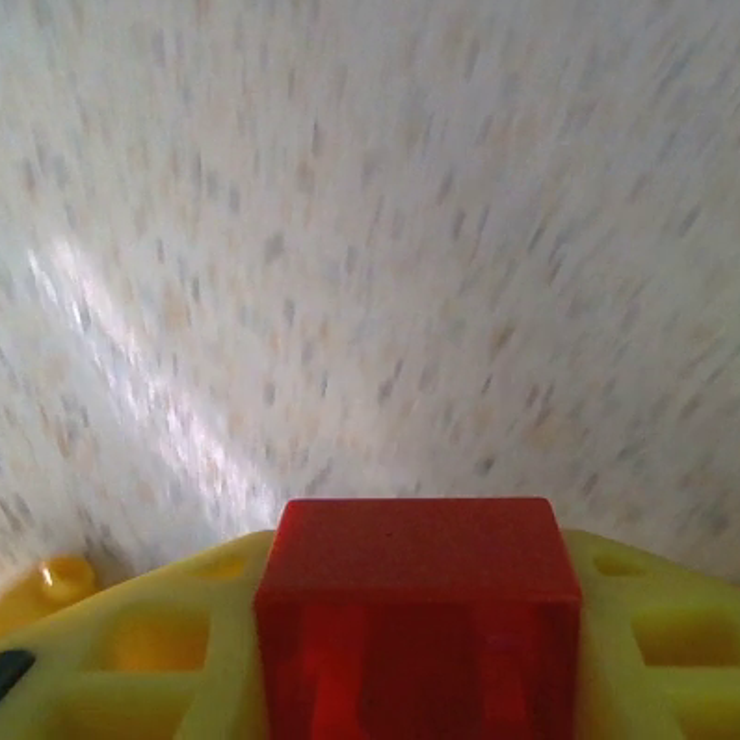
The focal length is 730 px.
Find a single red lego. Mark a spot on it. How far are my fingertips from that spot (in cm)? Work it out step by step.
Where the fingertips would meet: pixel (420, 571), depth ≈ 9.3 cm
Single red lego: pixel (417, 620), depth ≈ 6.7 cm
Ahead = object depth - fingertip depth = 6.7 - 9.3 = -2.6 cm
Right of the fingertips ≈ -0.1 cm
Down from the fingertips ≈ -0.5 cm
Straight-line distance = √(ahead² + right² + down²) = √((-2.6)² + (-0.1)² + (-0.5)²) = 2.6 cm
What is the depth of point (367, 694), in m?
0.069
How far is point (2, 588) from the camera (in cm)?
15.3
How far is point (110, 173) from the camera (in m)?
0.144
